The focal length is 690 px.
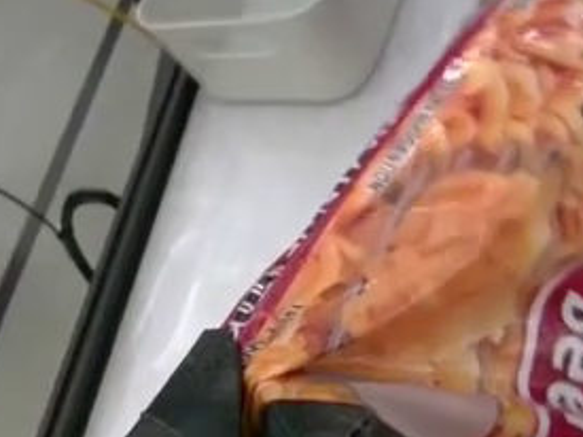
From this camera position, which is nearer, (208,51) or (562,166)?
(562,166)

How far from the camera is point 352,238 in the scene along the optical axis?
0.099 m

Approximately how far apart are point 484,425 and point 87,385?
0.319 metres

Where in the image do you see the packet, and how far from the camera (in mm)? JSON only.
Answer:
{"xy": [556, 225], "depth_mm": 109}

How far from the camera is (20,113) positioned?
2.070 meters

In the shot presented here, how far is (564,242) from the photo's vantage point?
110 mm

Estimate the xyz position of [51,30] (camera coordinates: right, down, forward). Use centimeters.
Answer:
(-80.8, -63.5, 224.8)

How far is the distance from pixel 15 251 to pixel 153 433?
5.977ft

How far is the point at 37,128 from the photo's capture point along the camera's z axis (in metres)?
1.989

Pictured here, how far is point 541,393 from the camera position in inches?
4.20

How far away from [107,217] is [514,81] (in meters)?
1.458

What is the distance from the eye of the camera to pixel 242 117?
459mm

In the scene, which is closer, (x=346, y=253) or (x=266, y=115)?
(x=346, y=253)

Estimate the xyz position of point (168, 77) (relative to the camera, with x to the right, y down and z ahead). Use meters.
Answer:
(-0.088, -0.100, 0.486)

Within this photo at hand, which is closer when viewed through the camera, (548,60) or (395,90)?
(548,60)

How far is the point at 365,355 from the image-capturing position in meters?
0.094

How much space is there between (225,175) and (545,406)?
0.345 metres

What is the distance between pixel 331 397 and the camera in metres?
0.083
